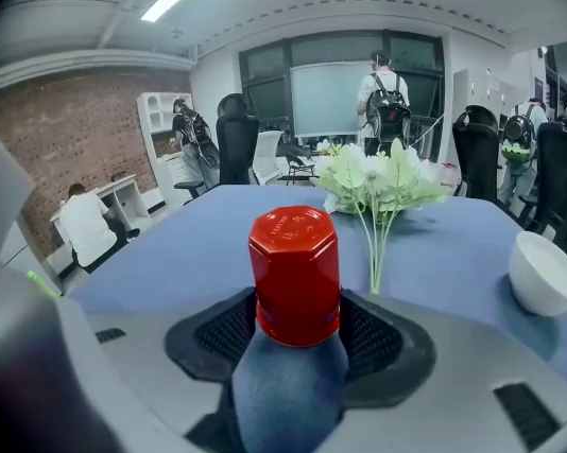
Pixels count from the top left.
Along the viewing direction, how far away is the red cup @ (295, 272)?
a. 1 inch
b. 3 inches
b.
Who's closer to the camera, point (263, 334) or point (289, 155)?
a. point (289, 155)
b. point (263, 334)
b.
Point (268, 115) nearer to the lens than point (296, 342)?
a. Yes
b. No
b.
